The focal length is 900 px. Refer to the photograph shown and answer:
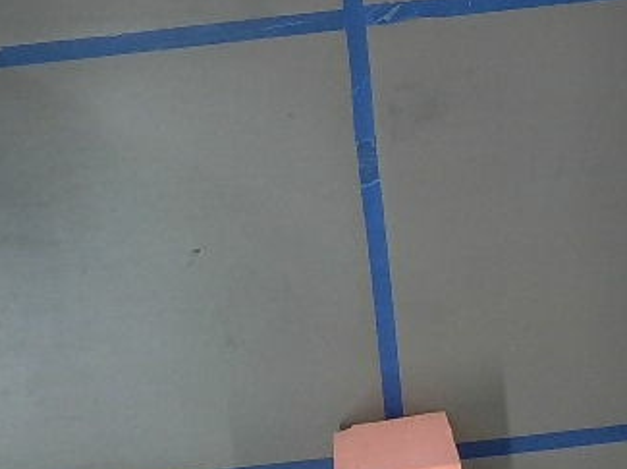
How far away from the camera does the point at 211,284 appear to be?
475 mm

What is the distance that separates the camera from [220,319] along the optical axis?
0.48 meters

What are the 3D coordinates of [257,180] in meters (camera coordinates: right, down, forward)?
(-0.029, -0.028, 0.460)

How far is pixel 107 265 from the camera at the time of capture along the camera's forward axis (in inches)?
18.63

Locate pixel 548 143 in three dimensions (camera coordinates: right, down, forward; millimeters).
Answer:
(120, -46, 451)

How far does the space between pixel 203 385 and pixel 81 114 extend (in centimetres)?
15.6

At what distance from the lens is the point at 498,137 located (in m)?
0.45

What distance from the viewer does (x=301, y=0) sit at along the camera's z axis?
1.428 ft

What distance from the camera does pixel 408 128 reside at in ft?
1.48

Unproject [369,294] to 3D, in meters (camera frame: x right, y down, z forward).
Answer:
(0.030, 0.031, 0.474)

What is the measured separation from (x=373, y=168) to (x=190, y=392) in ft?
0.51

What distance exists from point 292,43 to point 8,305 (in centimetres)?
20.2

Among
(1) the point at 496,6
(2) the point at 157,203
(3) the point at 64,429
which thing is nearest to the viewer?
(1) the point at 496,6

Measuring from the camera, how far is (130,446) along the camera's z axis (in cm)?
50.0

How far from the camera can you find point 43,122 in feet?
1.49

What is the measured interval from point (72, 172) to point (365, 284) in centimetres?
16.1

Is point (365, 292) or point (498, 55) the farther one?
point (365, 292)

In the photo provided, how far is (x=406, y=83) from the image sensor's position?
44.5 centimetres

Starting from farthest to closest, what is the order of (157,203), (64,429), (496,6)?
(64,429)
(157,203)
(496,6)

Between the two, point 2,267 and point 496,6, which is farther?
point 2,267

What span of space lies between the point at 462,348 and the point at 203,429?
0.480 ft

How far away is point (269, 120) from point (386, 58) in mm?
67
